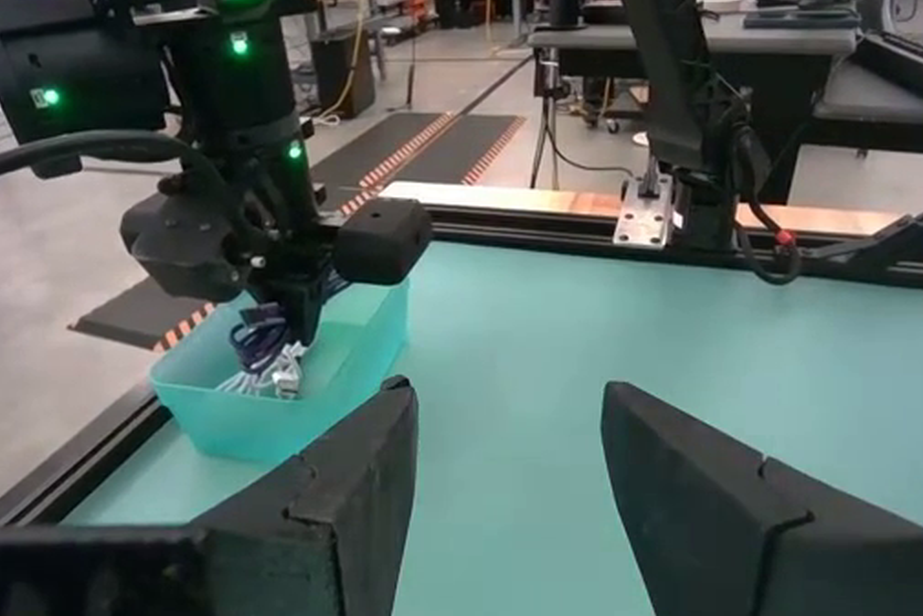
In this picture, the bin at [328, 397] is left of the gripper or right?
Left.
How far should I advance the hand so its fingertips are level with the bin at [328, 397]?
22.5 cm.
